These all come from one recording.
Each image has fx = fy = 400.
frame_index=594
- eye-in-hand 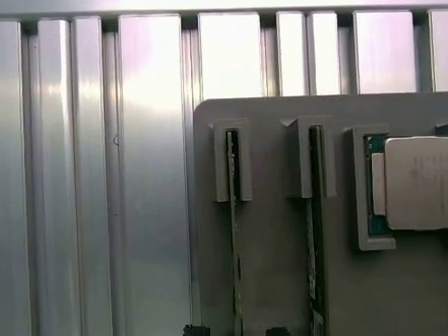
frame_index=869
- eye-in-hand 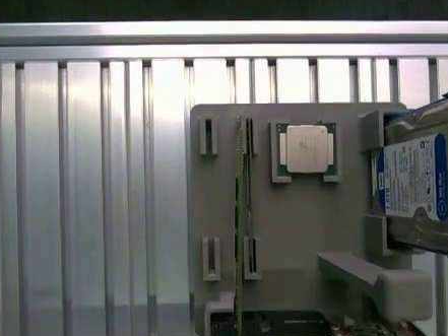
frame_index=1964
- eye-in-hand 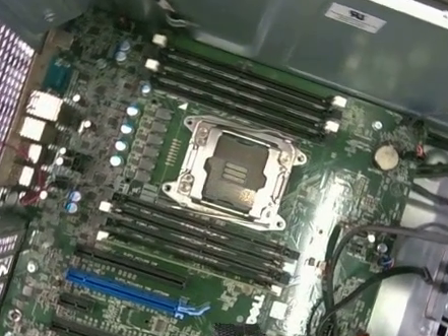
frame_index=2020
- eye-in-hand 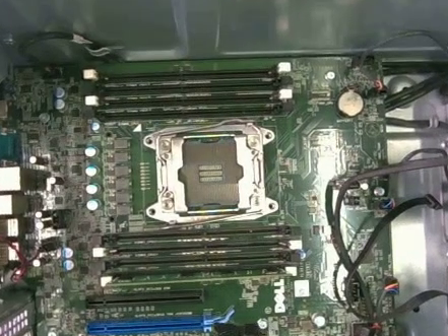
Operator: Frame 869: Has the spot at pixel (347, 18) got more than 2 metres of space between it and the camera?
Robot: No
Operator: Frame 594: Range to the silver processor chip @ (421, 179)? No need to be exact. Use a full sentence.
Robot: The camera depth at the silver processor chip @ (421, 179) is 0.18 metres.
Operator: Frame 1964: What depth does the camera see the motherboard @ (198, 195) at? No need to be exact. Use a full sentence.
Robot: The distance from the camera to the motherboard @ (198, 195) is 0.32 metres.
